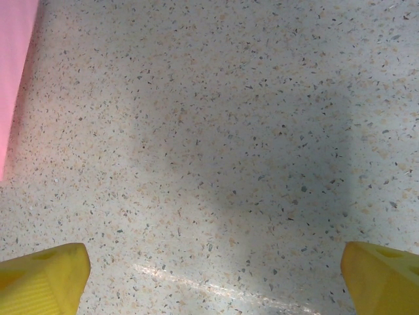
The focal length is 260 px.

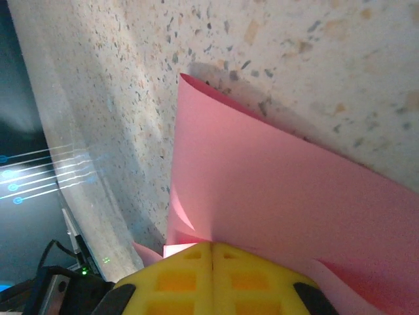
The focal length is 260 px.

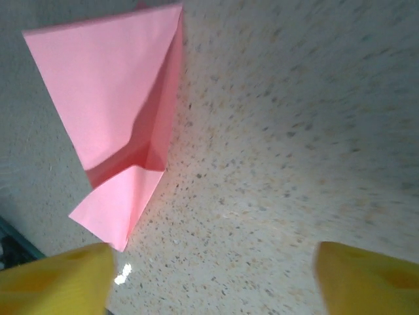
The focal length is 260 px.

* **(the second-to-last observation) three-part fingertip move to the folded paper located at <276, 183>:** 14 millimeters right, 40 millimeters up, 16 millimeters back
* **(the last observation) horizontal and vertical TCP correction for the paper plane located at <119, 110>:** 64 millimeters left, 25 millimeters up
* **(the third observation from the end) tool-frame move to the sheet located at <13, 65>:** 199 millimeters left, 44 millimeters up, 199 millimeters forward
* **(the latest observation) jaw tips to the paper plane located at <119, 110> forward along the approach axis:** 103 millimeters
